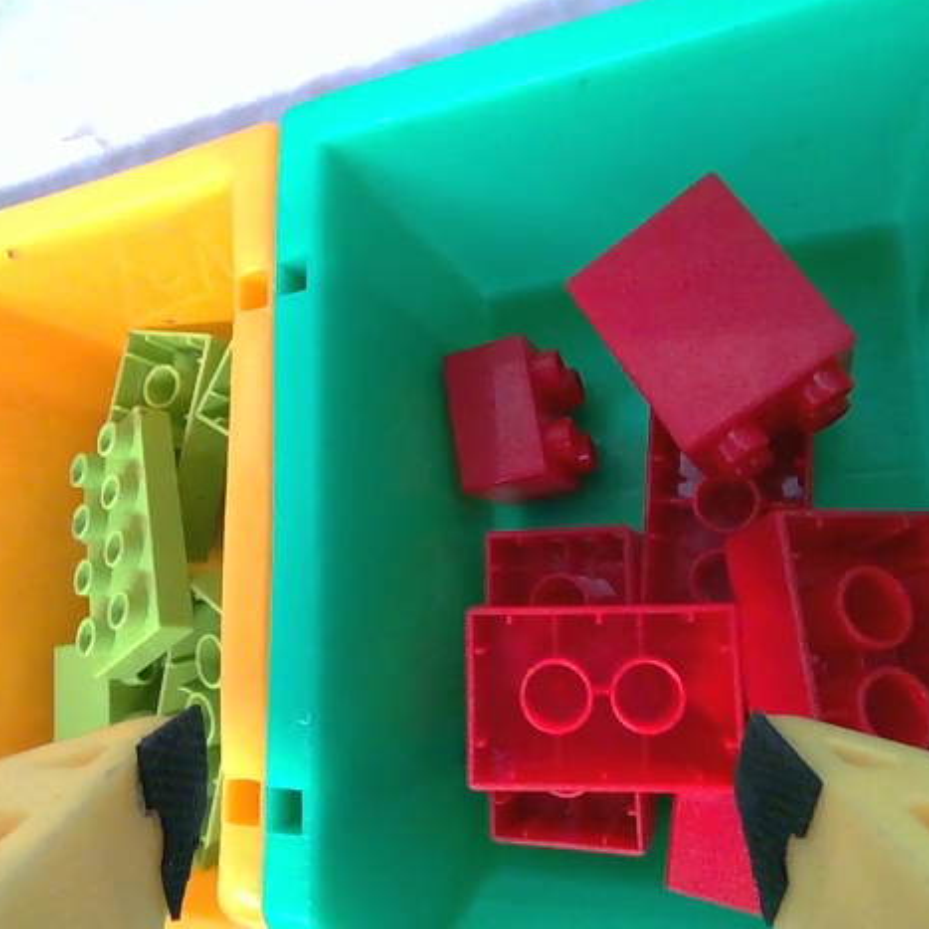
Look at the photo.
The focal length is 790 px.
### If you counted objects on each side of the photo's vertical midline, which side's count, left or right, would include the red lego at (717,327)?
right

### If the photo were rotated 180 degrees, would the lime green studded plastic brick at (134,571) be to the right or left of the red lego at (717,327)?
right

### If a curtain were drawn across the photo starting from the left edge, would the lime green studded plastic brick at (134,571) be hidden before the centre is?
yes

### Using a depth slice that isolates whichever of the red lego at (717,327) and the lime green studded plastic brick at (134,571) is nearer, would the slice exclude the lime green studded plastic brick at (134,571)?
yes

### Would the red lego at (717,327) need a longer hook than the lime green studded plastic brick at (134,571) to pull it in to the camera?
no

